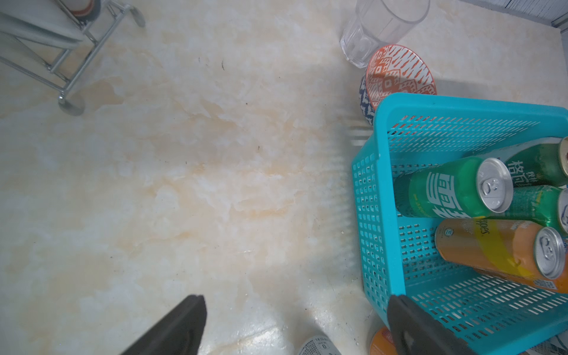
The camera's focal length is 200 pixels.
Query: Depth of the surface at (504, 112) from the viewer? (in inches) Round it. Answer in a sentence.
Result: The surface at (504, 112) appears at a camera distance of 9 in.
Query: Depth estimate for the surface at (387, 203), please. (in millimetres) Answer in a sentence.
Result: The range from the camera to the surface at (387, 203) is 181 mm.
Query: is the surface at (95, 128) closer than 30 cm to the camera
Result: Yes
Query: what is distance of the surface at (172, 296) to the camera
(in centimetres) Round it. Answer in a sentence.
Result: The surface at (172, 296) has a depth from the camera of 21 cm.
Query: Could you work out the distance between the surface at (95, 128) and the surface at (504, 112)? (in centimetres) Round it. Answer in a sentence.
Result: distance from the surface at (95, 128) to the surface at (504, 112) is roughly 46 cm
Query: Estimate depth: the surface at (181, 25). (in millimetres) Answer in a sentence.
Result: Looking through the camera, the surface at (181, 25) is about 241 mm away.
